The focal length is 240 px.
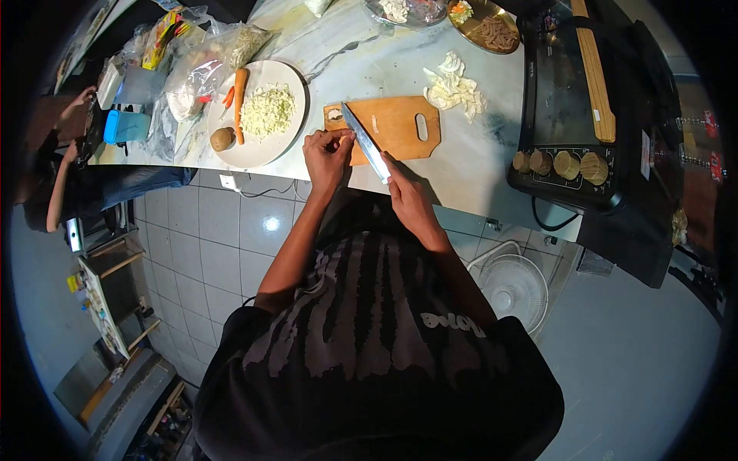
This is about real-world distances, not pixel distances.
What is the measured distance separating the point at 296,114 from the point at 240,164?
6.82 inches

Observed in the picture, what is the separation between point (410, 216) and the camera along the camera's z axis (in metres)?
0.41

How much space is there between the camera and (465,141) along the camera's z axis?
45.5 centimetres

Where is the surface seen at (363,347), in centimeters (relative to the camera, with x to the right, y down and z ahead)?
(-0.9, 10.7, 21.2)

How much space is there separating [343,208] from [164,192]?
1823 millimetres

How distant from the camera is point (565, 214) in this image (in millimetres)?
484

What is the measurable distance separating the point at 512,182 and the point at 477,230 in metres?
1.05

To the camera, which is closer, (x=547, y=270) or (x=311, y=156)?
(x=311, y=156)

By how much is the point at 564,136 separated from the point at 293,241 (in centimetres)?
67.0

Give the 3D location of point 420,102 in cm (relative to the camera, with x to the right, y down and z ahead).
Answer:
(9.7, -27.5, 41.7)

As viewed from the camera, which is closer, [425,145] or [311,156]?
[311,156]

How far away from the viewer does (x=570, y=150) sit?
0.836ft

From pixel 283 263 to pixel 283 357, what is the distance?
0.790 feet

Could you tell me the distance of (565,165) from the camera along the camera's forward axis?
0.25 meters

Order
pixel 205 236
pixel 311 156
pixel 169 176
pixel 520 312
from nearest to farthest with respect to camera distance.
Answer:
pixel 311 156, pixel 520 312, pixel 169 176, pixel 205 236

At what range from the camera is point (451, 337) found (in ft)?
0.75

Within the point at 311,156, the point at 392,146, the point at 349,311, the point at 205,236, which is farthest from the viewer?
the point at 205,236

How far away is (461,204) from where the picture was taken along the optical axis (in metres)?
0.49

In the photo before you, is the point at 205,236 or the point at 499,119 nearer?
the point at 499,119

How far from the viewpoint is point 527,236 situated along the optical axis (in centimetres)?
142.6

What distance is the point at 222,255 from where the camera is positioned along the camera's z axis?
61.48 inches

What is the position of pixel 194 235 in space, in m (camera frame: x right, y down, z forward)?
(-1.423, -0.019, 1.507)

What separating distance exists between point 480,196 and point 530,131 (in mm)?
192
